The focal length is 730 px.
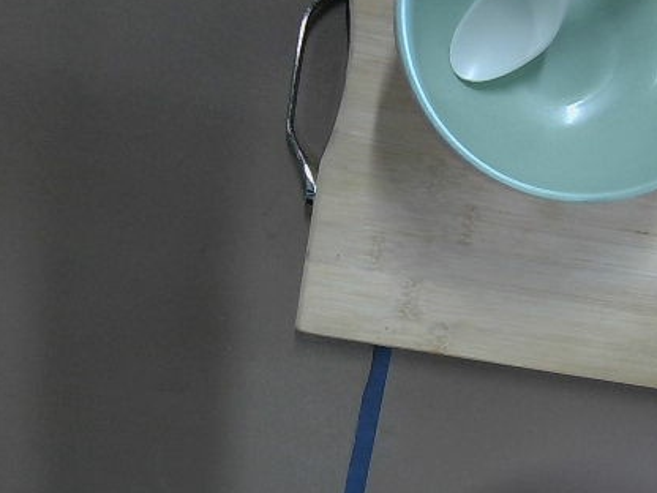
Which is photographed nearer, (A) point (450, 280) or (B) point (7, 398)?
(A) point (450, 280)

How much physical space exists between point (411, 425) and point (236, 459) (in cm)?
8.6

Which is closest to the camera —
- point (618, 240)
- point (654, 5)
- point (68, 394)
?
point (654, 5)

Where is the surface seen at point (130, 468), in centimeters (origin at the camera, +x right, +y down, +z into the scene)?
(-9.4, 10.7, 36.0)

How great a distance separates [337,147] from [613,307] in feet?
0.494

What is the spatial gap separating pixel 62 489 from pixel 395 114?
238 mm

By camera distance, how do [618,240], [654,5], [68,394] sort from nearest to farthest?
[654,5]
[618,240]
[68,394]

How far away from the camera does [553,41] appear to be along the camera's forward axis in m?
0.306

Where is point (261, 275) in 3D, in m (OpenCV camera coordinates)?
(-0.031, 0.014, 0.348)

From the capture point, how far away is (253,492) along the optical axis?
359mm

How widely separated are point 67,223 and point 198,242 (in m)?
0.060

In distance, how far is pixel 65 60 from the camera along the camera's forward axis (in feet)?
1.123

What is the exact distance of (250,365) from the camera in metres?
0.353

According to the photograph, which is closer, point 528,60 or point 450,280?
point 528,60

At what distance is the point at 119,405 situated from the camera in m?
0.357

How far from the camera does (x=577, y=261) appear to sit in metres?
0.335

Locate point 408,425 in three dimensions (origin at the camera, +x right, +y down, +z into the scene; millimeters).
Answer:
(39, 87, 352)

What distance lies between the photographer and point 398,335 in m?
0.341

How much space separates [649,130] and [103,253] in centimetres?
24.7

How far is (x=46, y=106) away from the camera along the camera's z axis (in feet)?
1.132

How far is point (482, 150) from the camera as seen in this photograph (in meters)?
0.271

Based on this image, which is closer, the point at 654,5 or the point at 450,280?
the point at 654,5

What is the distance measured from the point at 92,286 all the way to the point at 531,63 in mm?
223
